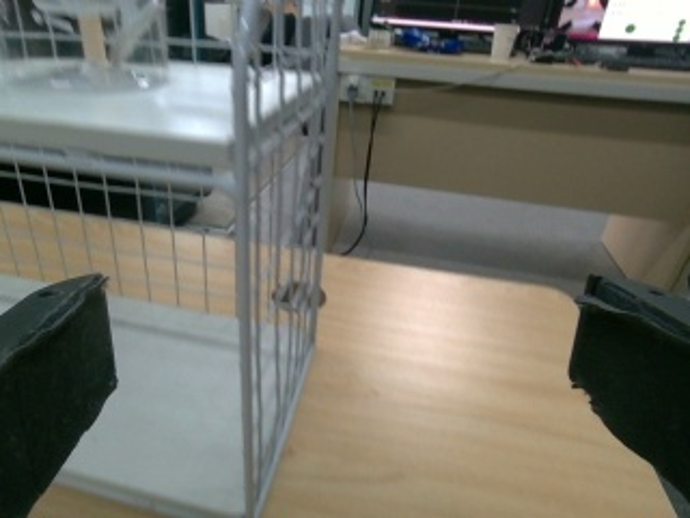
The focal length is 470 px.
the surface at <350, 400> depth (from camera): 32 cm.
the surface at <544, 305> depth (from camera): 44 cm.
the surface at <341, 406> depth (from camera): 32 cm.
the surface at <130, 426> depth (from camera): 27 cm.
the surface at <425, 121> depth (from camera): 159 cm.
